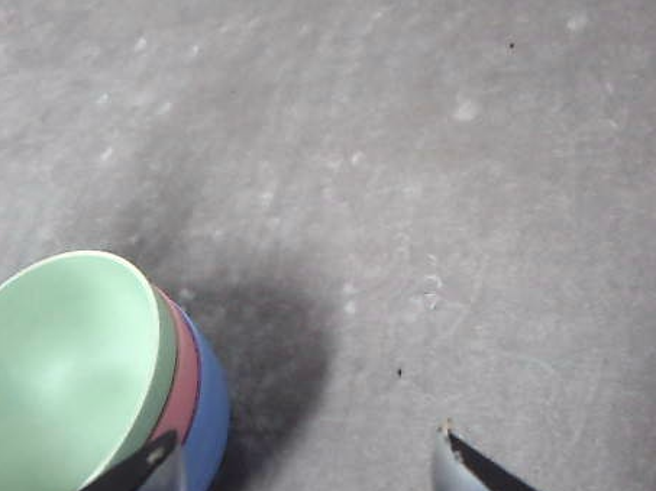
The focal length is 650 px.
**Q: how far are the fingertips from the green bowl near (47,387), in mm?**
283 millimetres

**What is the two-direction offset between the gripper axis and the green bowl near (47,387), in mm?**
left: 148 millimetres, down: 98 millimetres

